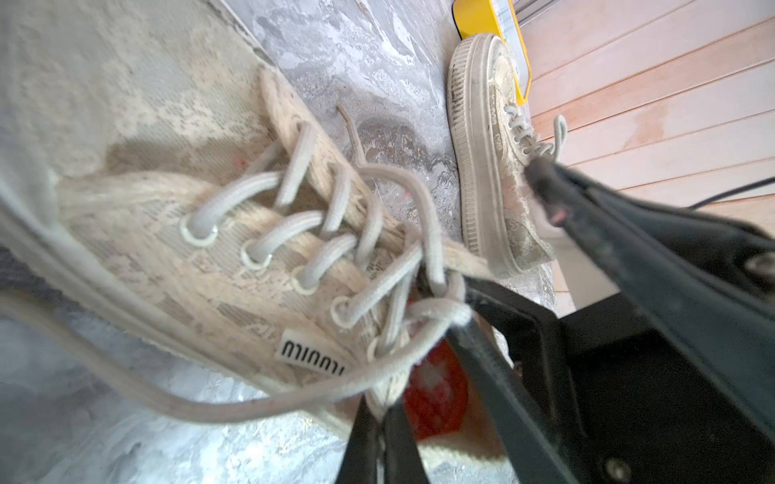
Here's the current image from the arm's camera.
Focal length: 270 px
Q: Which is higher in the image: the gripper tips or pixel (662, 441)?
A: The gripper tips
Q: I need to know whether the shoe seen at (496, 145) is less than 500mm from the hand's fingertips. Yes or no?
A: Yes
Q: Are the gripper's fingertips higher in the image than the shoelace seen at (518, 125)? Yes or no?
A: No
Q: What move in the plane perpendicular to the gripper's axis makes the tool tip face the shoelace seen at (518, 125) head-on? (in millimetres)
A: 136 right, then 68 up
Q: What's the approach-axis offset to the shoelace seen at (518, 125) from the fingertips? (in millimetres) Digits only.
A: 227
